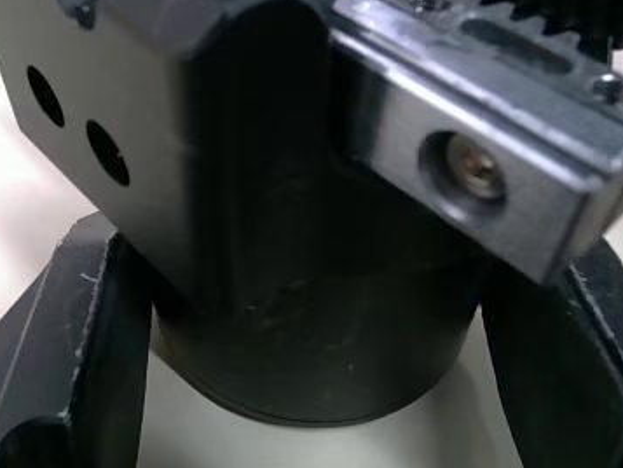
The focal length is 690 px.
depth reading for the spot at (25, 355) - 61 millimeters.
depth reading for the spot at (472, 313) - 85 millimeters.
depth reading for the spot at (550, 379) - 74 millimeters.
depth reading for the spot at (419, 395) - 96 millimeters.
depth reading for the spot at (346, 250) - 64 millimeters.
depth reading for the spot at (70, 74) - 58 millimeters.
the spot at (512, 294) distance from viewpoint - 80 millimeters.
